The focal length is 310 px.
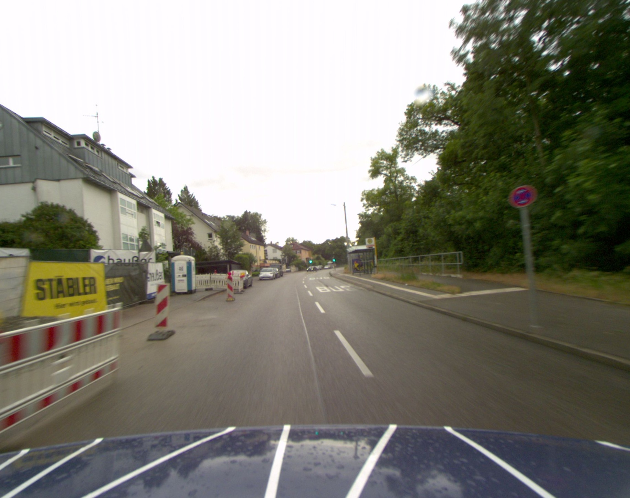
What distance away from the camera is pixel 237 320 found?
971cm

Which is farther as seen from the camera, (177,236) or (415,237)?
(177,236)

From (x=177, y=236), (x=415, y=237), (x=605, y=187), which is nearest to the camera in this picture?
(x=605, y=187)

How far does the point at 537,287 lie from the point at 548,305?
10.1ft

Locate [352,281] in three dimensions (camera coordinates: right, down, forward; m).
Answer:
(2.69, 2.52, 24.02)

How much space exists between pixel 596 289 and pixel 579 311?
6.81 ft

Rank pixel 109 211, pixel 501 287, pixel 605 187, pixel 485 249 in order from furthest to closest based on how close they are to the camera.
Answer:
1. pixel 109 211
2. pixel 485 249
3. pixel 501 287
4. pixel 605 187

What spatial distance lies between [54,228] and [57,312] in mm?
12567

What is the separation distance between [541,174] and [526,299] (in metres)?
5.63

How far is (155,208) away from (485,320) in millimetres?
31126

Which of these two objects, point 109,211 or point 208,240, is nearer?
point 109,211

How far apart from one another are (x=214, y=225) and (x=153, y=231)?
941 inches

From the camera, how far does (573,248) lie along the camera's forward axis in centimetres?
1151

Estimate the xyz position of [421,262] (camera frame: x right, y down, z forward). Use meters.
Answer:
(7.74, 1.10, 24.09)

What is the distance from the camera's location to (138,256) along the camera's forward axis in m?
17.1

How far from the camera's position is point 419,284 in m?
16.6

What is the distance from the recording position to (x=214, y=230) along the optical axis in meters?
51.5

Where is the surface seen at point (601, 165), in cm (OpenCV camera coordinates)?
(840, -244, 1032)

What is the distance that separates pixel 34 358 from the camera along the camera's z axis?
290 cm

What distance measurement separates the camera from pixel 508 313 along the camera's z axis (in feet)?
28.5

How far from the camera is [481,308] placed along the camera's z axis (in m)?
9.67

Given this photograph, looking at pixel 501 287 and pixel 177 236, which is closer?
pixel 501 287

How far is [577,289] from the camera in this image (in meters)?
10.2
